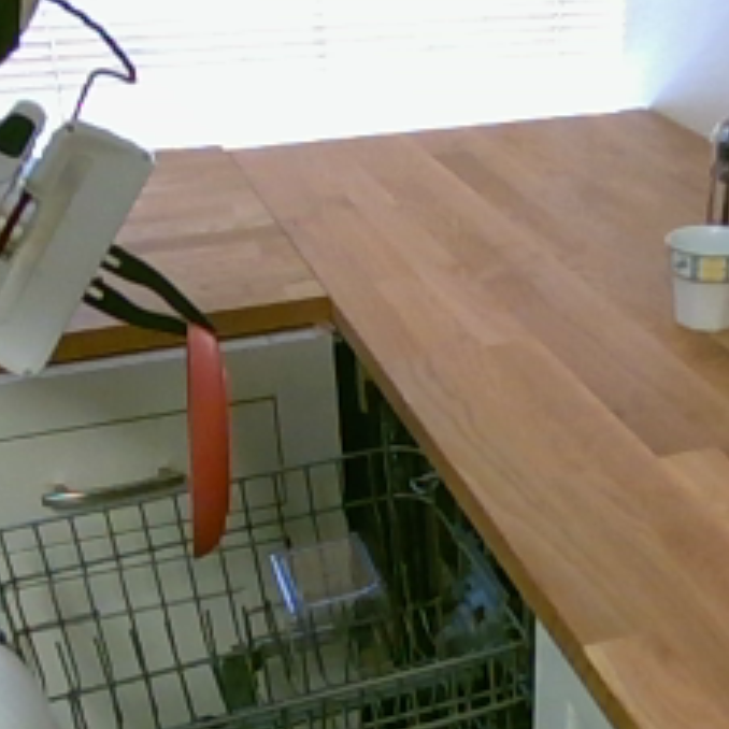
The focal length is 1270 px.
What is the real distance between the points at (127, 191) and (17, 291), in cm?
11.2
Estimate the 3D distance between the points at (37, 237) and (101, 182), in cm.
6.4
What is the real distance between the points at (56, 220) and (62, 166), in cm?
4.0
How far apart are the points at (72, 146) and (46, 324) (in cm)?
13.3
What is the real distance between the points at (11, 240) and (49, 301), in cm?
5.3
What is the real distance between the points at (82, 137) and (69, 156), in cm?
1.9
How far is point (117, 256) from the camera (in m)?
0.974
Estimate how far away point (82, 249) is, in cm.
95.9
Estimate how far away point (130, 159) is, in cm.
94.9
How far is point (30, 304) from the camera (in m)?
0.961
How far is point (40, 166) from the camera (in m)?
0.925
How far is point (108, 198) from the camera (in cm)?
95.3
